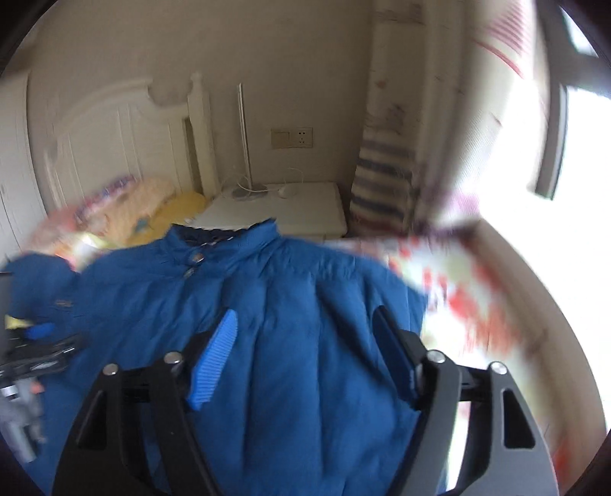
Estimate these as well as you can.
Query: Is the camera closer to pixel <239, 415> than to pixel <271, 293>?
Result: yep
Query: Can you measure pixel <467, 79> to pixel <239, 415>? Reply in plain English.
Result: The Euclidean distance from pixel <467, 79> to pixel <239, 415> measures 40.7 cm.
Query: So how far away from us is pixel <245, 151> in this picture? Reply in plain English.
Result: Pixel <245, 151> appears at a camera distance of 86.5 cm.
Query: So how far away from us is pixel <267, 437> in this picture? Reply in plain English.
Result: The camera is separated from pixel <267, 437> by 11.4 cm.
Query: Measure pixel <240, 442> to pixel <271, 293>, straight line. Reply in plain English.
Result: The direct distance between pixel <240, 442> and pixel <271, 293> works out to 13.3 cm.
Query: Which one's nearer, pixel <240, 442> or pixel <374, 301>? Reply in plain English.
Result: Between pixel <240, 442> and pixel <374, 301>, the one more in the foreground is pixel <240, 442>.
Query: depth of pixel <467, 79>
Reply in plain English.
Result: In this image, the depth of pixel <467, 79> is roughly 18.0 cm.
